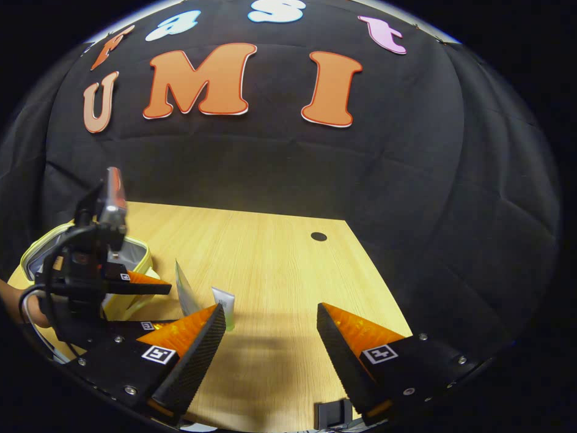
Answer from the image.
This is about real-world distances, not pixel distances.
Q: How far from point (389, 148) is point (139, 185)?
A: 36.7 inches
Q: How far from point (224, 134) is point (145, 168)?
A: 13.7 inches
Q: How far from point (368, 273) is point (192, 286)?
A: 16.8 inches
Q: How far from the camera would you say point (224, 134) is?
A: 20.4 inches
Q: what depth is point (389, 148) at
A: 21.3 inches
